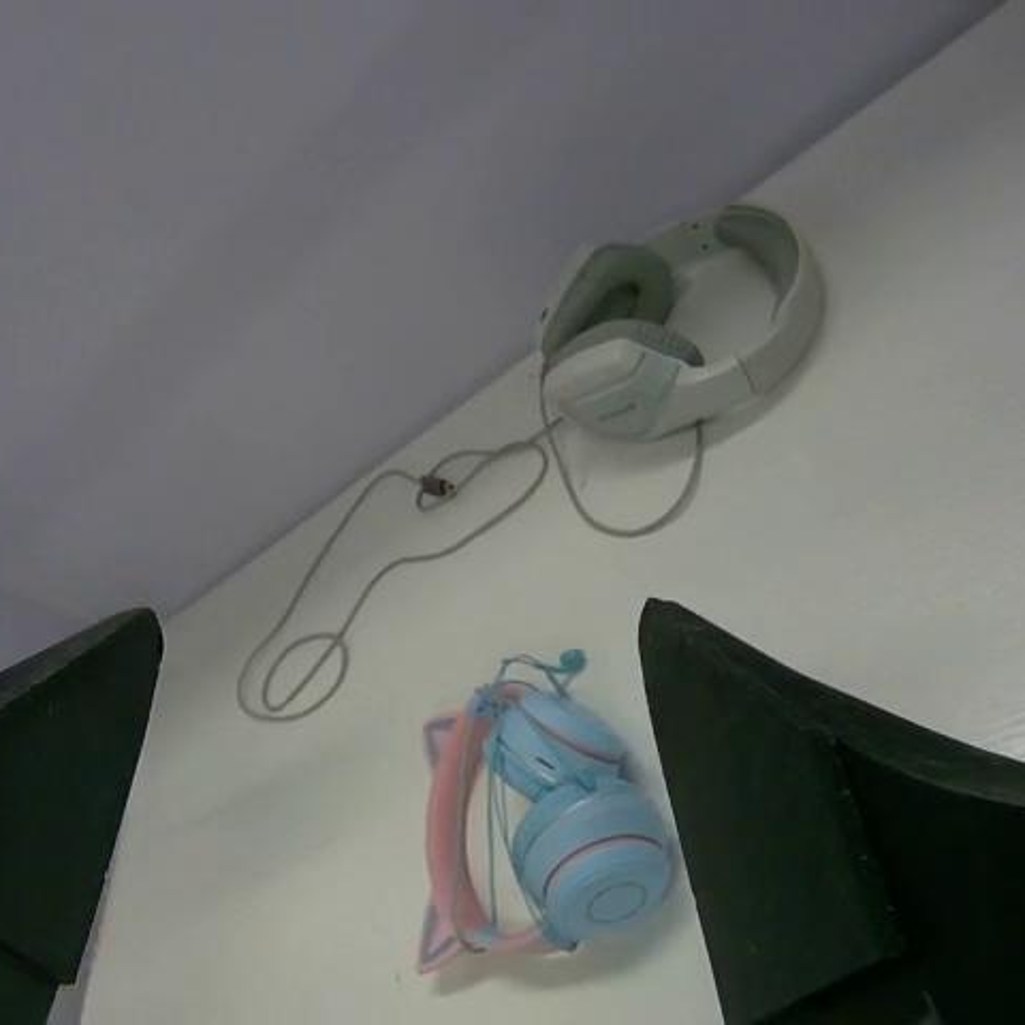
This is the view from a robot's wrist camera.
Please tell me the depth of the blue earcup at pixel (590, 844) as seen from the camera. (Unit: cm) Around 42.8 centimeters.
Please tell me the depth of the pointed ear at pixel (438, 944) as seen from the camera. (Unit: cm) Around 52.5 centimeters.
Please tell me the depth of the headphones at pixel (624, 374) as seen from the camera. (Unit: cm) Around 57.2 centimeters.
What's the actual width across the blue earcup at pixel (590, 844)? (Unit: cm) Around 8.0 centimeters.
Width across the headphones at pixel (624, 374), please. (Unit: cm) Around 19.5 centimeters.
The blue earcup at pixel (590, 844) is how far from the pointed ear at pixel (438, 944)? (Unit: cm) Around 15.9 centimeters.
